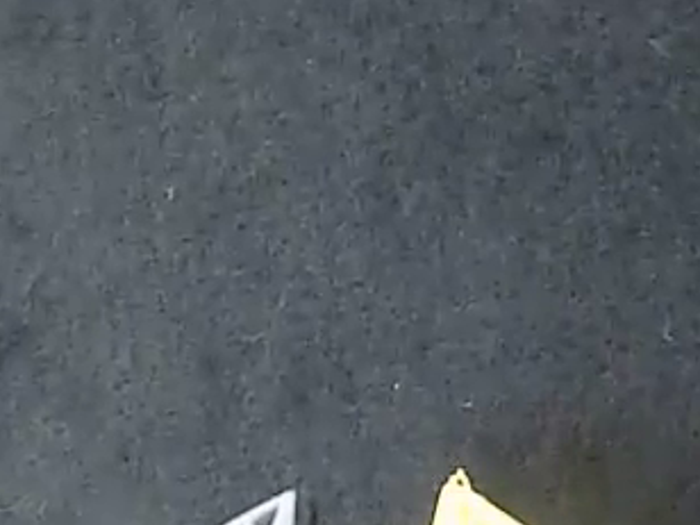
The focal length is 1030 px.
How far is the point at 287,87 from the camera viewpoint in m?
0.189

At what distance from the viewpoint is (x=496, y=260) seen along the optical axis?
16.6cm

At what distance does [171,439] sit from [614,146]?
8.8 cm

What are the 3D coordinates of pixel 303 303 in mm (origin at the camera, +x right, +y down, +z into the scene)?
(-8, 7, 175)

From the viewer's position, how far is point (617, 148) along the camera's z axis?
0.165 m

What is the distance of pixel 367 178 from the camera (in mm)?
178

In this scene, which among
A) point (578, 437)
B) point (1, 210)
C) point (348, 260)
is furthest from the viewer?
point (1, 210)

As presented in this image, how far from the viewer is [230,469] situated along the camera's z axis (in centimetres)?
17.0

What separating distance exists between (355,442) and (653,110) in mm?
70

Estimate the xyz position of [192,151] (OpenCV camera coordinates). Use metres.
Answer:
(-0.029, -0.020, 0.192)

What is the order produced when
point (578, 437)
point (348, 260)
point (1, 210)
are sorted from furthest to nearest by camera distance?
point (1, 210)
point (348, 260)
point (578, 437)

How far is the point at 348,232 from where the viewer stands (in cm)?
17.6

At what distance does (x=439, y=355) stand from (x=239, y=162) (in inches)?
2.08

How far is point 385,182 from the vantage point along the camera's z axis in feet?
0.579

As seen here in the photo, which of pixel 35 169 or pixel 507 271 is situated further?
pixel 35 169

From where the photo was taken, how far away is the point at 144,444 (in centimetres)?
17.7

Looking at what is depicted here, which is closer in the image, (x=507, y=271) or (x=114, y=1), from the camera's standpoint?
(x=507, y=271)

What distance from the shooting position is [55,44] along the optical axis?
210mm

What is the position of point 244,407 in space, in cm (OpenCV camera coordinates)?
(-1.8, 2.4, 17.2)

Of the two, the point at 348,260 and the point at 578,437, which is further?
the point at 348,260

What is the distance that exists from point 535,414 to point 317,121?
6.5 centimetres

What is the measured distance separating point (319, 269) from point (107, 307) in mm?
41

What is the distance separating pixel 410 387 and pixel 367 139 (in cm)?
4.5
